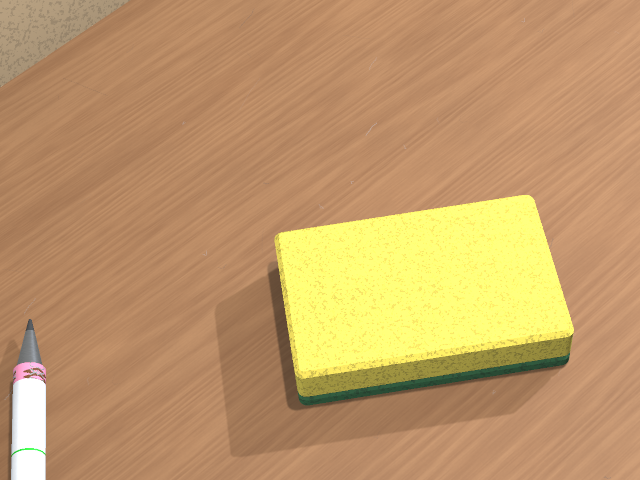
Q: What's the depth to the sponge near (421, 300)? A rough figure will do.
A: about 520 millimeters
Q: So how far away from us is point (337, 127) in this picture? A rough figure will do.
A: about 608 millimeters
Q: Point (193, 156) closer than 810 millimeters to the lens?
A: yes
